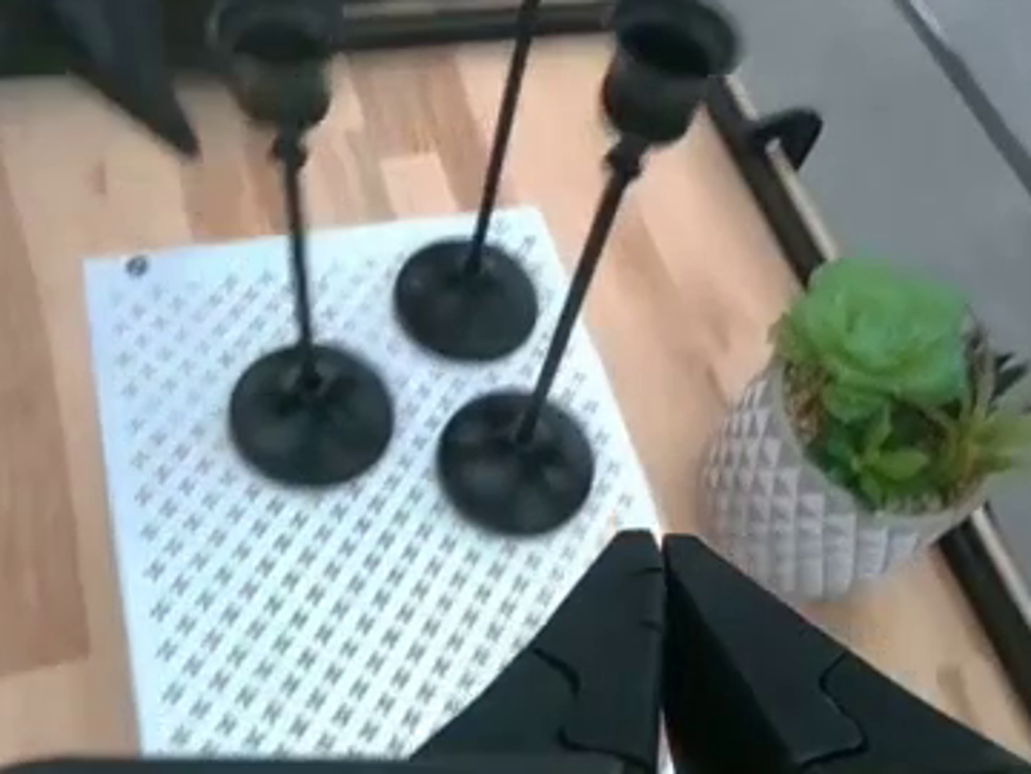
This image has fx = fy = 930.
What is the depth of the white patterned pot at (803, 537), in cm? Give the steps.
True span: about 12.1 cm
Edges: (716, 436), (900, 562)
Span in the image = sqrt((900 - 716)^2 + (562 - 436)^2) = 223 px
Depth = focal length * true span / span in the image = 930 * 12.1 / 223 = 50.5 cm
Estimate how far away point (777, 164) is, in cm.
72.2
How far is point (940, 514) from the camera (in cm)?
46.3
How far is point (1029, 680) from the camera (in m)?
0.56
